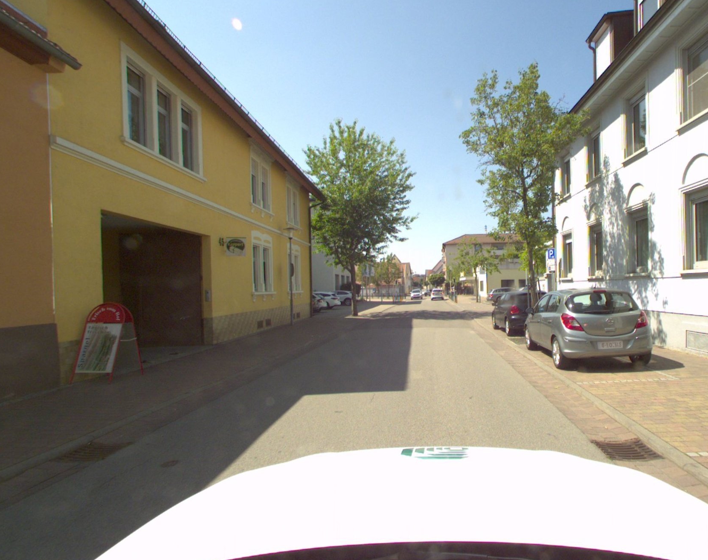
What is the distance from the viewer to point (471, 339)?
40.8ft

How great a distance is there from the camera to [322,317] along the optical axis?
25.7 metres

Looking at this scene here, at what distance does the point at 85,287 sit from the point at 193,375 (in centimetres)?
274

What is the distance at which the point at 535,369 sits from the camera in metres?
7.71

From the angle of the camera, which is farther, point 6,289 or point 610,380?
point 6,289

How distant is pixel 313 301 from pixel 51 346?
1758 cm

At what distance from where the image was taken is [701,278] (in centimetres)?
743

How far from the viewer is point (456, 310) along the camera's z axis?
27428mm

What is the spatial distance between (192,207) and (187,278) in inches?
91.0

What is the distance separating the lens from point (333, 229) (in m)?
26.4

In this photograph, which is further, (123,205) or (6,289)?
(123,205)

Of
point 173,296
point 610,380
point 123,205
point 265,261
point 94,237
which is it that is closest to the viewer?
point 610,380

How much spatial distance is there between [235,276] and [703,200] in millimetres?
13728

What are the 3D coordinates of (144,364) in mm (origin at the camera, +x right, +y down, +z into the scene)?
(-3953, 1645, 8934)

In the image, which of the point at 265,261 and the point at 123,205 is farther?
the point at 265,261

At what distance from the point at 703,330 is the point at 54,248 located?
12.2m

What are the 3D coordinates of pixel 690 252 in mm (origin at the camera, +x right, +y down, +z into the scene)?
(7392, -598, 7923)

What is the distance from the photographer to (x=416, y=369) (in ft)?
27.6

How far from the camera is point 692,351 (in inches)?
298

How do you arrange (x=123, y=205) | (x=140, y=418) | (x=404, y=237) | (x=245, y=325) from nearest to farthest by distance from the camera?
(x=140, y=418)
(x=123, y=205)
(x=245, y=325)
(x=404, y=237)

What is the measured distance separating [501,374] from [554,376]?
3.19 ft

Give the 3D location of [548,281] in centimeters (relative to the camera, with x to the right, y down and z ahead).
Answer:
(884, 4, 1746)

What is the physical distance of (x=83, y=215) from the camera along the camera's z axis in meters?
8.78
